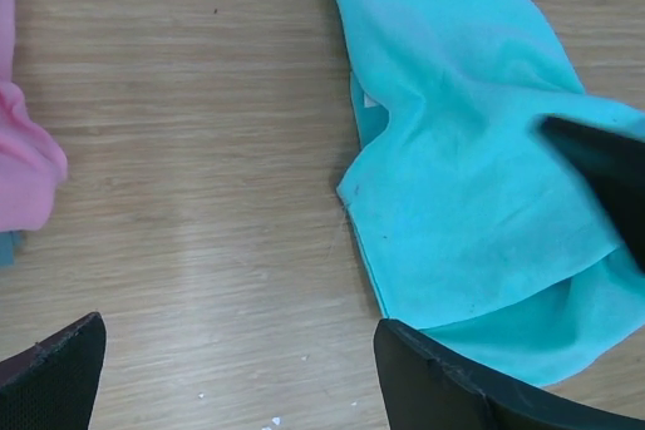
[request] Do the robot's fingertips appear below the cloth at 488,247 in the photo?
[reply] yes
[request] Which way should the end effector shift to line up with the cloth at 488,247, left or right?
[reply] right
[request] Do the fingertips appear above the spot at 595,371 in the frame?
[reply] yes
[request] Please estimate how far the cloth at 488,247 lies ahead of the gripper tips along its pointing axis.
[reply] roughly 16.9 cm
